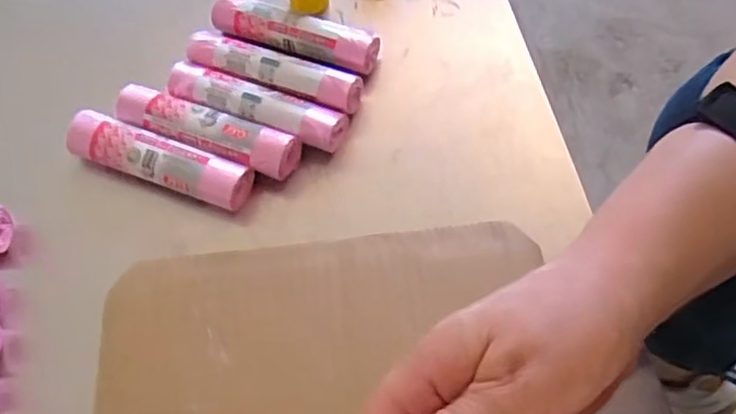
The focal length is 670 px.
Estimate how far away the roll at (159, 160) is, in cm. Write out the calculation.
Edges: (68, 128), (249, 194)
Physical span ≈ 12.4 cm
Apparent span = √((249 - 68)² + (194 - 128)²) = 193 px
Depth = focal length × physical span / apparent span = 670 × 12.4 / 193 = 43.0 cm
